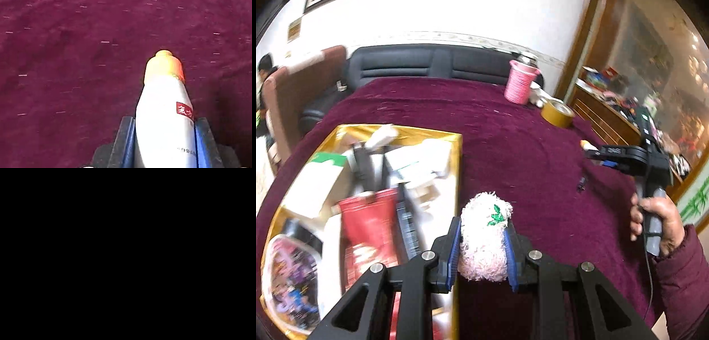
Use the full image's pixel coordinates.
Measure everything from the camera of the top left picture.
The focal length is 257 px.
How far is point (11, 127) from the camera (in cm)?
20.4
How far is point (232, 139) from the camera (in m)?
0.16
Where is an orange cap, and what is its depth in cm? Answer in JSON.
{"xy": [164, 68], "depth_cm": 13.4}
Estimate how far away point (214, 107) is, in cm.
17.4
